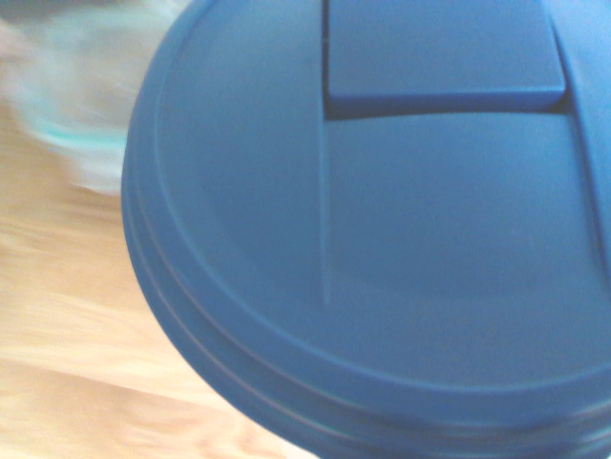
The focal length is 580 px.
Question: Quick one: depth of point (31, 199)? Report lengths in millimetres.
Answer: 417 millimetres.

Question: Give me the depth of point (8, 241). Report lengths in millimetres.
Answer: 402 millimetres.

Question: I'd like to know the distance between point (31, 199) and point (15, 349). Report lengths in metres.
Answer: 0.109 metres.

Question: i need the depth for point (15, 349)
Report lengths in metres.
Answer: 0.368 metres.

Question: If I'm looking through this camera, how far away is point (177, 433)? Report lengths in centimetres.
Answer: 34.9 centimetres.

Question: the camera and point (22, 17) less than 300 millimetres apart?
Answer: No.

